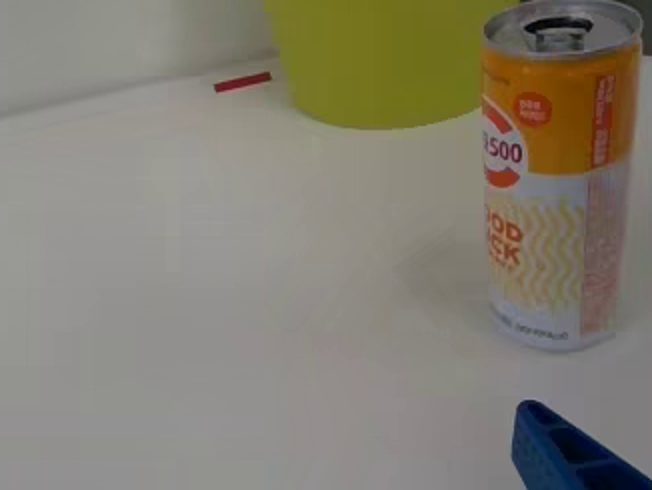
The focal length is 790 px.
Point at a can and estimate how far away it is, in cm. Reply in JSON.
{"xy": [559, 175], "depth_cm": 27.3}
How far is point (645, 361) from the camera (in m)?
0.304
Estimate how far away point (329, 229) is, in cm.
42.6
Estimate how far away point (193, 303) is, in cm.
39.5
